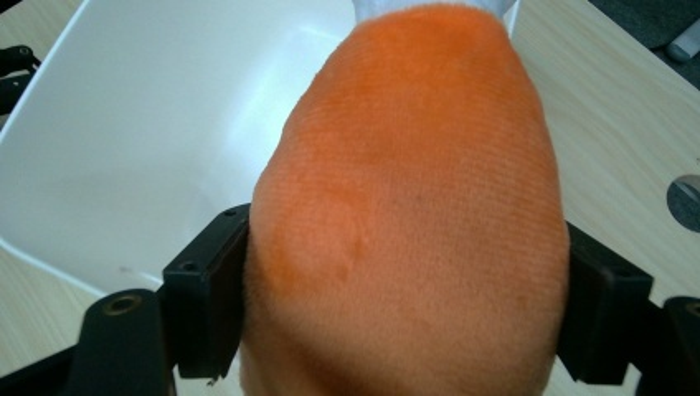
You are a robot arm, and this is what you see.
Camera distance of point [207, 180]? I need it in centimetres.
30.1cm

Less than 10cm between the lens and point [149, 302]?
yes

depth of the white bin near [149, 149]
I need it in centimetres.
24.7cm

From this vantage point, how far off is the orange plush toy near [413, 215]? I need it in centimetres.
6.7cm

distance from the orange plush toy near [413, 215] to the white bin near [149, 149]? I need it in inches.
9.3in

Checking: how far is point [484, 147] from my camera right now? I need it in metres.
0.068m

